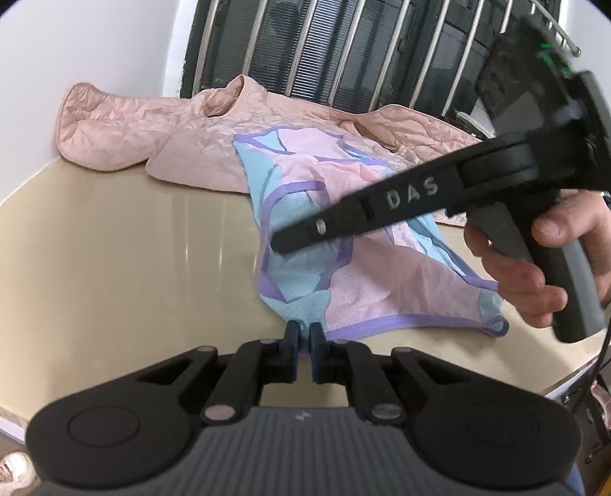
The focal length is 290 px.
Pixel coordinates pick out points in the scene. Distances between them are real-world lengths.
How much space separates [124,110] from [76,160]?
0.739 feet

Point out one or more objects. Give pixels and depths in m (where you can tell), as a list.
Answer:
- pink quilted jacket (152, 129): 0.409 m
- beige table (133, 248): 0.203 m
- dark window (343, 50)

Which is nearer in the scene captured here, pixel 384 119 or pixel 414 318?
pixel 414 318

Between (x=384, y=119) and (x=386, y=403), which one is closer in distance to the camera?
(x=386, y=403)

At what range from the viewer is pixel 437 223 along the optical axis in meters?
0.385

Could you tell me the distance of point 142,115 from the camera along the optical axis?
463mm

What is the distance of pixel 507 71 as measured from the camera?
9.1cm

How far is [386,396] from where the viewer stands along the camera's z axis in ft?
0.211

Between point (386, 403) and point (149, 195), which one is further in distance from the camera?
point (149, 195)

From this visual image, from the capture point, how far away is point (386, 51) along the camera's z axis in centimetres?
67.2

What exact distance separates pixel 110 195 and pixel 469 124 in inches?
37.83

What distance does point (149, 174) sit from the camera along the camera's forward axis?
289 mm

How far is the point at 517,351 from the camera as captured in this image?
21.3cm

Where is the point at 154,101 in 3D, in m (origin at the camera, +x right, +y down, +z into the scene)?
(-0.339, -0.359, 0.511)

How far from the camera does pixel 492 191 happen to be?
3.33 inches

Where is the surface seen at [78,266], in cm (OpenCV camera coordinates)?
(-17.5, 0.5, 17.1)

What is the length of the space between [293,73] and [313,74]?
0.093 m

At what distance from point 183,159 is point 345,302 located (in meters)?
0.275
